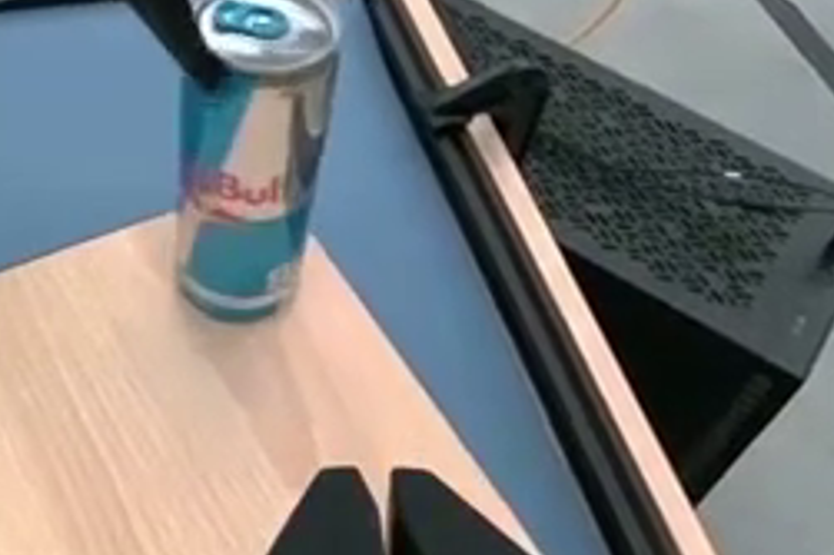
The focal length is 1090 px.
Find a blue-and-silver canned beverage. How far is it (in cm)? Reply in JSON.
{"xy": [257, 151], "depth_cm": 35.8}
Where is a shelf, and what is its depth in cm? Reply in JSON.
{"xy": [141, 463], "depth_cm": 40.5}
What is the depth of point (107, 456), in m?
0.405
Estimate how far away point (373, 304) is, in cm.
51.2
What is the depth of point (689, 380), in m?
0.917
